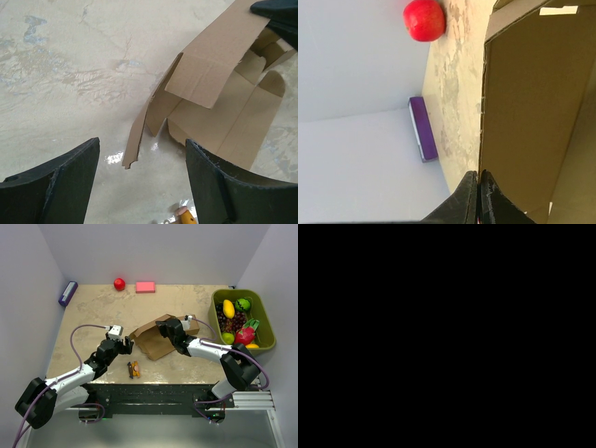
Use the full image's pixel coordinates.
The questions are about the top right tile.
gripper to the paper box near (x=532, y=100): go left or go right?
right
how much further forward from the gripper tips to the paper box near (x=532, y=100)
0.049 m
